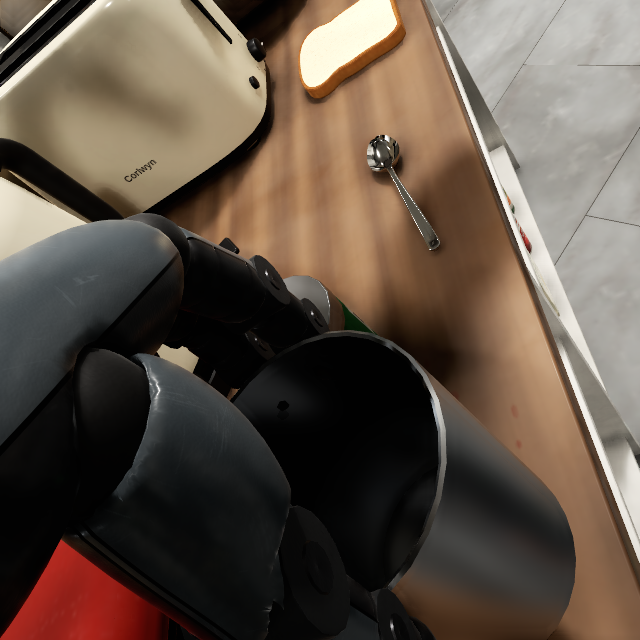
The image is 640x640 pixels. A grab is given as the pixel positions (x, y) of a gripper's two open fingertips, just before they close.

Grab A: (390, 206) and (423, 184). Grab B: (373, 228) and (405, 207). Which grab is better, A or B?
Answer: A

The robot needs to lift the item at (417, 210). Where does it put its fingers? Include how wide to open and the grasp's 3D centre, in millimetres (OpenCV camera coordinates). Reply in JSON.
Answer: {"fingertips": [[392, 207], [424, 186]], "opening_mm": 28, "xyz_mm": [66, -93, 463]}

